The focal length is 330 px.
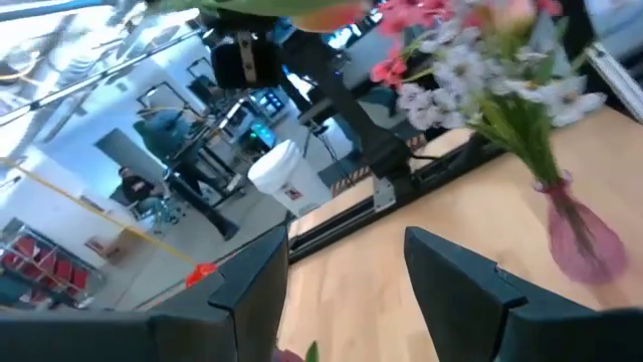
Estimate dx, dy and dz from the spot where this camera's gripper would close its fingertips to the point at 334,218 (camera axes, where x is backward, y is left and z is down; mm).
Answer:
(-711, -15, 67)

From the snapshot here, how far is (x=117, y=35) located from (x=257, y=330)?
18.688 ft

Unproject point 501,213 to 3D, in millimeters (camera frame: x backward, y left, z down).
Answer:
(-521, -286, 47)

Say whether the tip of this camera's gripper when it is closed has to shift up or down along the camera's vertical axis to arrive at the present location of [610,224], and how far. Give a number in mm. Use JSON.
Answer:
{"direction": "down", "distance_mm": 31}

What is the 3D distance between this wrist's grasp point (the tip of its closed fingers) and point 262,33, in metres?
0.23

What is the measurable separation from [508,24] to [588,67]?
0.42 metres

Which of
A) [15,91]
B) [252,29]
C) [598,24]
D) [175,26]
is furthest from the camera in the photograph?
[175,26]

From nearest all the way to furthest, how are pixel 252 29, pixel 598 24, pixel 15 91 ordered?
pixel 252 29 < pixel 598 24 < pixel 15 91

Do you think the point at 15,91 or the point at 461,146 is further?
the point at 15,91

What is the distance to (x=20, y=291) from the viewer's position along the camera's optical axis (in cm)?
377.2

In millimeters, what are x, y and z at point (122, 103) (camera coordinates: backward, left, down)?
(-4663, 2919, -1172)

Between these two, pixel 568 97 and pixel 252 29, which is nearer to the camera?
pixel 568 97

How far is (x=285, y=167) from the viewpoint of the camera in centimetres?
267.7

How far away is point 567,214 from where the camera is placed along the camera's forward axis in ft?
1.07

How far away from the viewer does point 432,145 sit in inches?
31.11

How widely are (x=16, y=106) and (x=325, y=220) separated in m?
5.24

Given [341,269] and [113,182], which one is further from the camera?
[113,182]

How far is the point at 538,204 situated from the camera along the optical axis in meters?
0.49

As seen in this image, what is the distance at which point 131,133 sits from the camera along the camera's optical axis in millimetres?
4719

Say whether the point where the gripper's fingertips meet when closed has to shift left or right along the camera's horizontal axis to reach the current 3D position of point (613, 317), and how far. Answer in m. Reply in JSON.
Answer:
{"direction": "right", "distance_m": 0.026}

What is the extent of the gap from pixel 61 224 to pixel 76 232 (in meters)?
0.20

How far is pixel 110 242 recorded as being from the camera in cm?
459.1

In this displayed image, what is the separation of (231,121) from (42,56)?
94.82 inches

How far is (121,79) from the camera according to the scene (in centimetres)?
465.8

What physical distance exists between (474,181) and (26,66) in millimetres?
5419

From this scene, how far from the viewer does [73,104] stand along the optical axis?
14.564 feet

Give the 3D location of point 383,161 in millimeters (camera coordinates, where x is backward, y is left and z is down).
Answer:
(-637, -116, -45)
